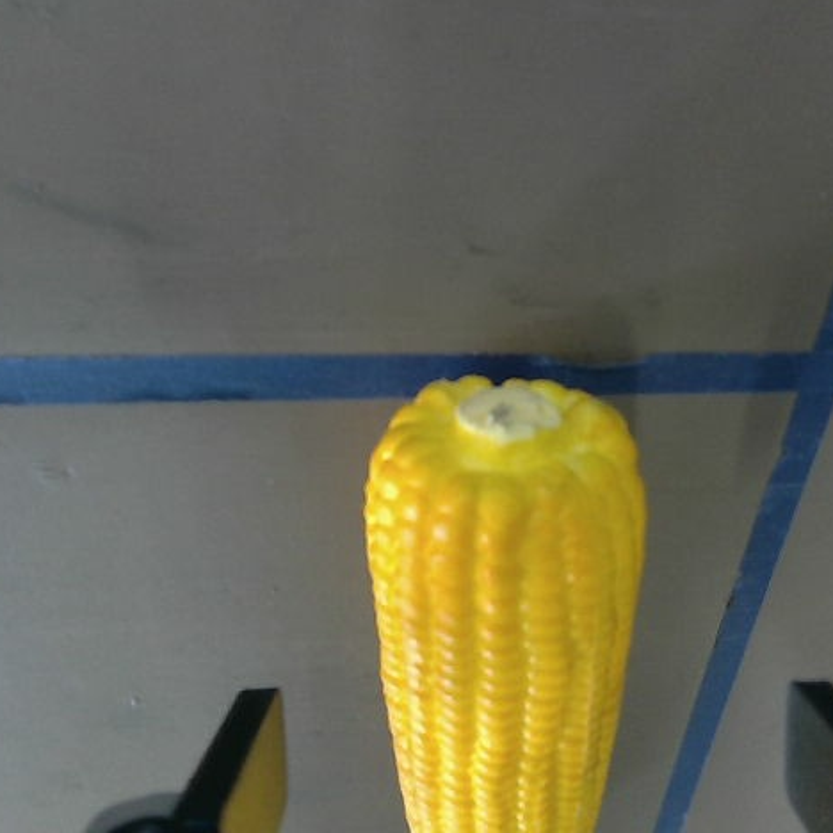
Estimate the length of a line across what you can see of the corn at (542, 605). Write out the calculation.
Actual size ≈ 4.6 cm
Opposite edges: (376, 605), (634, 605)
Apparent size = 634 - 376 = 258 px
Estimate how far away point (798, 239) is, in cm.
16.0
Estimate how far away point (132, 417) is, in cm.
15.5
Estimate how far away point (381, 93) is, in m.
0.133
